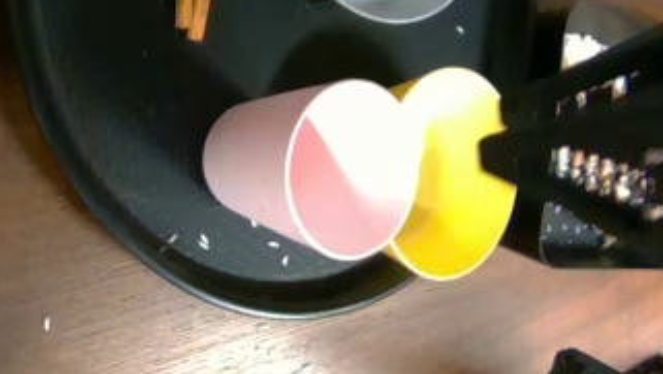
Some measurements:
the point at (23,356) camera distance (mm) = 288
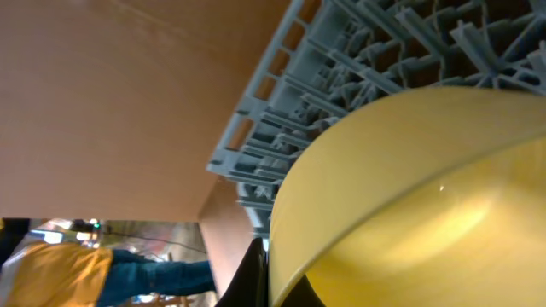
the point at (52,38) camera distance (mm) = 364
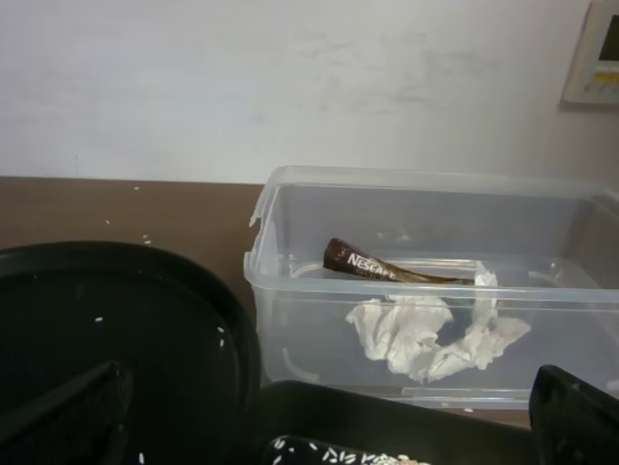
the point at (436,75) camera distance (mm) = 532
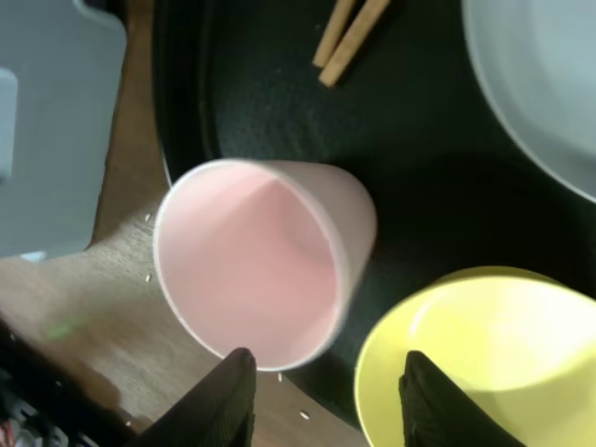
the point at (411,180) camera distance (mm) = 193
